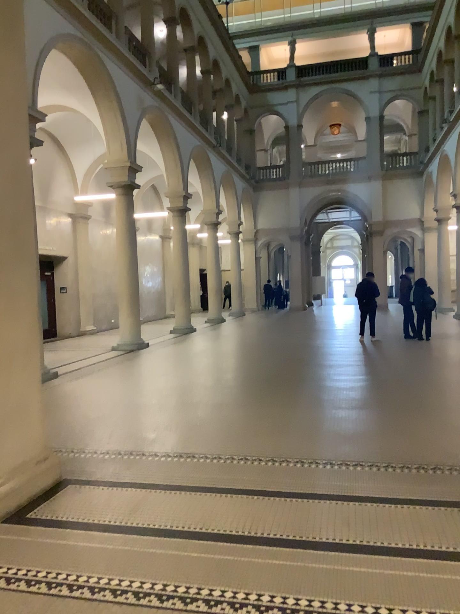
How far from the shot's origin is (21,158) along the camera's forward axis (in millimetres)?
3992

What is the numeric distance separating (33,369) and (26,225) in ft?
3.71

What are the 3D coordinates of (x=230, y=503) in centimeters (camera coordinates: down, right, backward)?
(144, 1, -359)

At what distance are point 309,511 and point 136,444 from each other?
198 cm

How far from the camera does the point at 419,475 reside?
3.95 metres

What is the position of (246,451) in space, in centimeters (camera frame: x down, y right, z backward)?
(136, 16, -457)

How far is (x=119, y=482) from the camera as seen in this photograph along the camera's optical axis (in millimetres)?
4027

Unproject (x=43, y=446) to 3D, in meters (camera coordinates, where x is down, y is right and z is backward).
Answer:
(1.20, -1.53, -4.18)

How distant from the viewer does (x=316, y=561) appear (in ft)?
9.16

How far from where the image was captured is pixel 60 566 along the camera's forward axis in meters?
2.84

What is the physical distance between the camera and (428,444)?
4.50 metres

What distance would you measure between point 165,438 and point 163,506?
1.33 metres

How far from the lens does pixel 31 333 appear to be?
3.99 meters

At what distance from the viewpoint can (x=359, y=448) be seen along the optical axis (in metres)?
4.51

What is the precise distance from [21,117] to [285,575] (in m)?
3.73

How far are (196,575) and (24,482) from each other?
169cm

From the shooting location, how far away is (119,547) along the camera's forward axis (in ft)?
9.92
